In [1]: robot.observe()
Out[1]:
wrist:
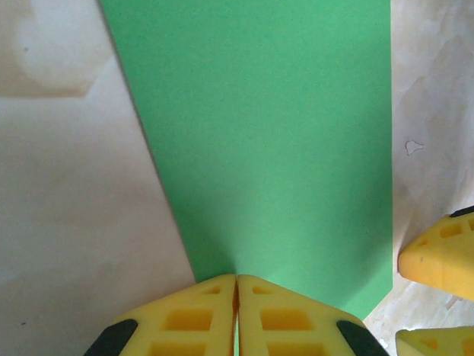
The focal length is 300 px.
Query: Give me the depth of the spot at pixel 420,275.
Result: approximately 15.5 centimeters
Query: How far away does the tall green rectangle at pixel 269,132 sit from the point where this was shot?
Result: approximately 8.8 centimeters
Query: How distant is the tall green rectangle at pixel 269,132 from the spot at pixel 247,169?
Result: approximately 1.3 centimeters
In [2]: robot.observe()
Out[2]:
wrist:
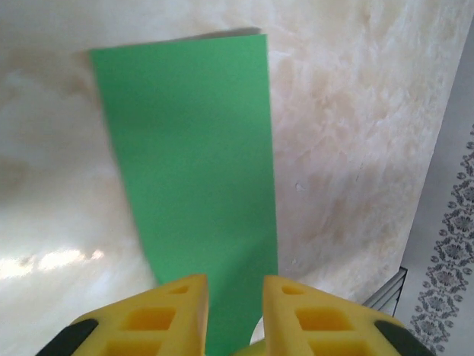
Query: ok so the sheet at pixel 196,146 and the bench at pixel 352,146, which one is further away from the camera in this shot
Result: the bench
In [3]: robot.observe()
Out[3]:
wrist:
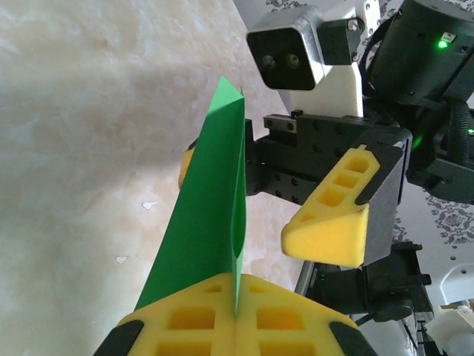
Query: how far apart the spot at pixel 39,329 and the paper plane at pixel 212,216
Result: approximately 13.5 centimeters
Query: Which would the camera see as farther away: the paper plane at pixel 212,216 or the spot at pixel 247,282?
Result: the paper plane at pixel 212,216
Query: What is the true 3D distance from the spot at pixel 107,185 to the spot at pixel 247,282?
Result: approximately 17.9 centimeters
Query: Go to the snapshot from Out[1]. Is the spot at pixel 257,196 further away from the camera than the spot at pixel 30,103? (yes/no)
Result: yes
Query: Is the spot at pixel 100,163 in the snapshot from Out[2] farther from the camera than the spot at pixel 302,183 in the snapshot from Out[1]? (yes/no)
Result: yes
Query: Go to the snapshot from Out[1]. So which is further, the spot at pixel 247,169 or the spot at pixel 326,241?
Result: the spot at pixel 326,241
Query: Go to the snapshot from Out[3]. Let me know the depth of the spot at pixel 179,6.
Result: approximately 40.2 centimeters
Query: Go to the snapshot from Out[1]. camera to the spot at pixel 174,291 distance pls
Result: approximately 8.2 centimeters
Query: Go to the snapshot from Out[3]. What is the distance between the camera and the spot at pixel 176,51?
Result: approximately 36.2 centimeters
